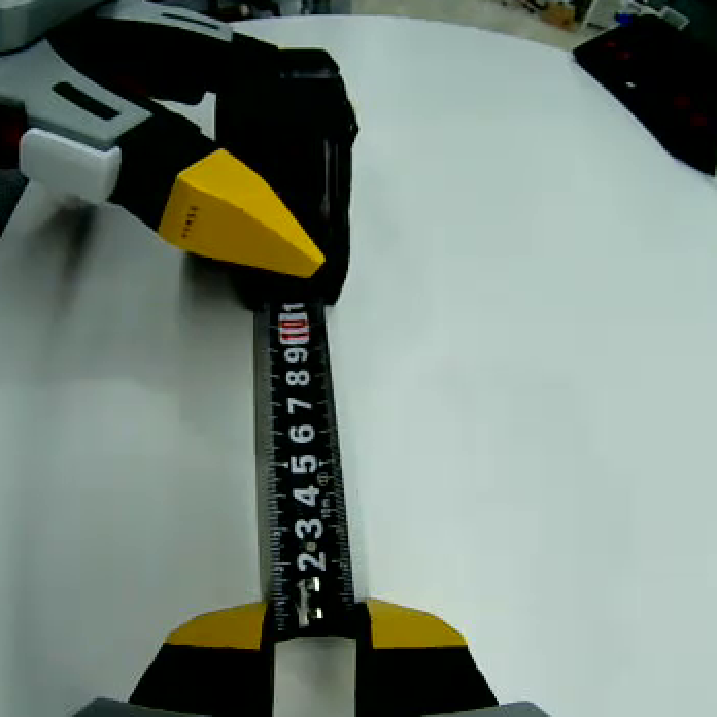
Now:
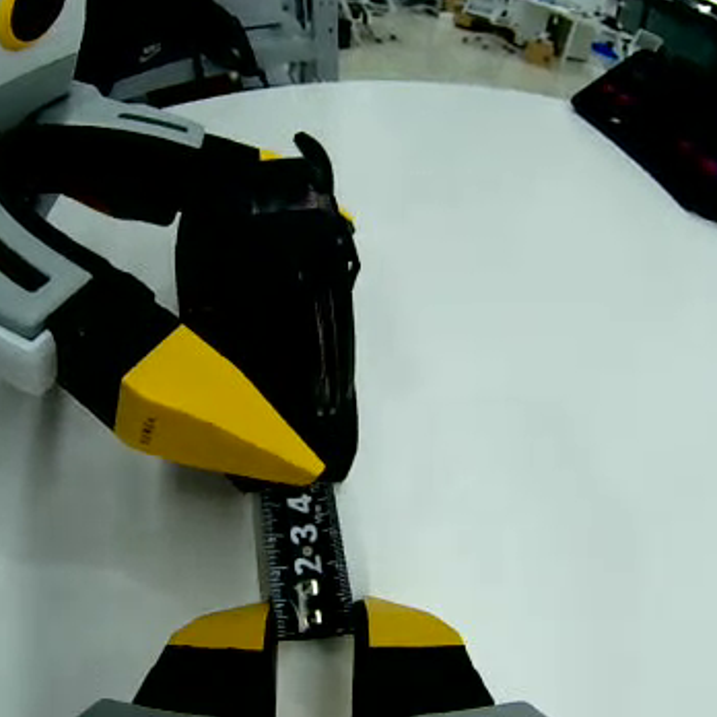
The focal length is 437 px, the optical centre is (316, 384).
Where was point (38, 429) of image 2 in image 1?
[62, 279]
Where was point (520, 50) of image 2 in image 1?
[540, 11]
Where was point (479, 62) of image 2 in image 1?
[496, 17]
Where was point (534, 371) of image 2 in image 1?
[510, 249]
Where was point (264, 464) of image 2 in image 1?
[278, 252]
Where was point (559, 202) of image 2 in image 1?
[547, 128]
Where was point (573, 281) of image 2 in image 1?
[552, 188]
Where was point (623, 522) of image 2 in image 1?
[588, 381]
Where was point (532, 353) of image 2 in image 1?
[509, 235]
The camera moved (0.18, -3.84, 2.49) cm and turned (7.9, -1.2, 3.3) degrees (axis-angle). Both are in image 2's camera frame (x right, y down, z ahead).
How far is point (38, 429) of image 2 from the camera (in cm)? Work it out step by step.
Same point in image 1: (62, 279)
Lens distortion: too large to triangulate
Estimated depth ≈ 16.6 cm
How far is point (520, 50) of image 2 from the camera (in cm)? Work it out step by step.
Same point in image 1: (540, 11)
Lens distortion: too large to triangulate
Estimated depth ≈ 254.3 cm
